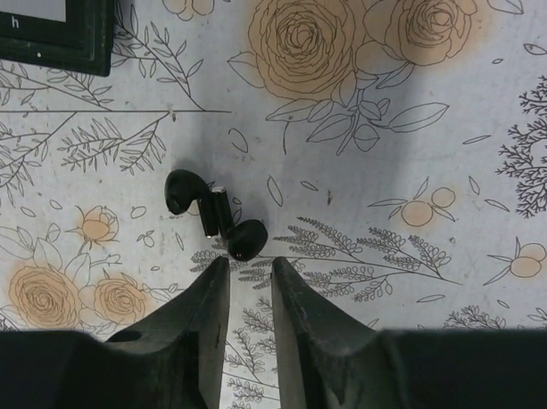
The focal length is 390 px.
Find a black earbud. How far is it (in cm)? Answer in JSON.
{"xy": [186, 189], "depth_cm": 15.0}
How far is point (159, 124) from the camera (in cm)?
15.3
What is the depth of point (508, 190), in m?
0.14
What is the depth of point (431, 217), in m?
0.15
